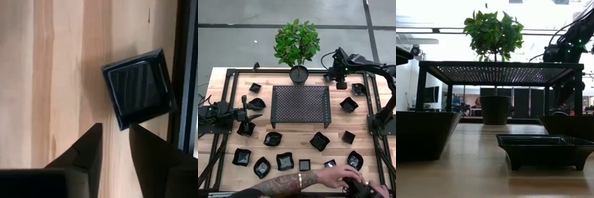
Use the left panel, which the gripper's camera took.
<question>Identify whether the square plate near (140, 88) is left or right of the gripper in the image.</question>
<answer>Right.</answer>
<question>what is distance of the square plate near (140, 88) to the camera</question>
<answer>0.178 m.</answer>
